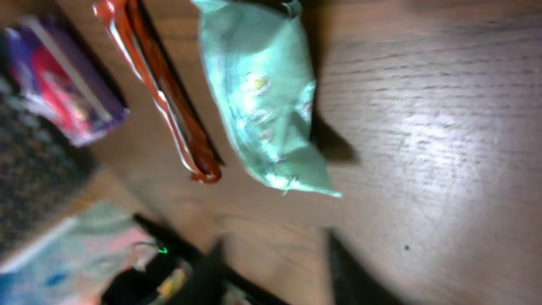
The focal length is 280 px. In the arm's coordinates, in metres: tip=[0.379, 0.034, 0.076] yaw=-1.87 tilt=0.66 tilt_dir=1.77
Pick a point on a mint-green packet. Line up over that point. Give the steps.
Mint-green packet: pixel (252, 41)
Where the gripper would land: (360, 127)
Error right in the picture ≈ -0.051 m
Error up in the picture ≈ 0.044 m
Picture right, in the arm's axes = (cos(yaw), sin(yaw)) = (cos(-1.87), sin(-1.87)) = (-0.295, -0.956)
Picture up, in the arm's axes = (-sin(yaw), cos(yaw)) = (0.956, -0.295)
Move = error right × picture right + error up × picture up = -0.051 × (-0.295, -0.956) + 0.044 × (0.956, -0.295) = (0.057, 0.036) m
Goal = tip + move = (0.379, 0.034) + (0.057, 0.036) = (0.436, 0.070) m
Length of the move = √(0.057² + 0.036²) = 0.067 m
Lined up before moving (within 0.02 m)? 0.067 ≥ 0.02, so no
